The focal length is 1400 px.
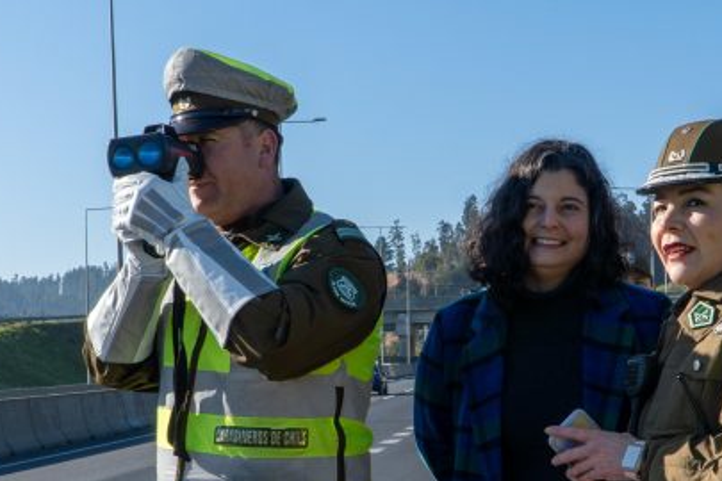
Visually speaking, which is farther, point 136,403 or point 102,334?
point 136,403

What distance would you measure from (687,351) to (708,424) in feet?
0.60

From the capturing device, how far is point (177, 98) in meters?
3.38

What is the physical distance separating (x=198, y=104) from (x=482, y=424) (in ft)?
3.33

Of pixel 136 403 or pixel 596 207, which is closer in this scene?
pixel 596 207

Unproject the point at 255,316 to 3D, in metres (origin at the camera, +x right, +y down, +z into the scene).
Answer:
(-0.22, 0.16, 2.91)

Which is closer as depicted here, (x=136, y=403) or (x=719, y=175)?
(x=719, y=175)

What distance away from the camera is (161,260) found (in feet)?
10.8

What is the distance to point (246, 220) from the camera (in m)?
3.41

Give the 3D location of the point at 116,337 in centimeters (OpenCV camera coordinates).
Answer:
(-58, 23, 336)

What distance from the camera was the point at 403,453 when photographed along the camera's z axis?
2086cm

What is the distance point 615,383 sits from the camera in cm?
329

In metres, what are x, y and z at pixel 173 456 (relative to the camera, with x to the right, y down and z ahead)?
(-0.43, 0.50, 3.21)

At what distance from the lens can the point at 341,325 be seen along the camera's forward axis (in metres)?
3.05

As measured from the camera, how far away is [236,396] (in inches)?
122

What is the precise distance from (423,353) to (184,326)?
61cm

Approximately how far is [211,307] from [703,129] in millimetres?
1111

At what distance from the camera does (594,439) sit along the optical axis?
2.86 m

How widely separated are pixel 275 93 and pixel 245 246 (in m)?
0.38

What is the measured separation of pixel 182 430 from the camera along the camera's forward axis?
3192 mm

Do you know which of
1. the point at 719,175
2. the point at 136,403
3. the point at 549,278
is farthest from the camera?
the point at 136,403

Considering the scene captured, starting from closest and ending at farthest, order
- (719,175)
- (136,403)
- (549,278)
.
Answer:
1. (719,175)
2. (549,278)
3. (136,403)

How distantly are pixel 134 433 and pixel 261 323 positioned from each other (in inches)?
1046
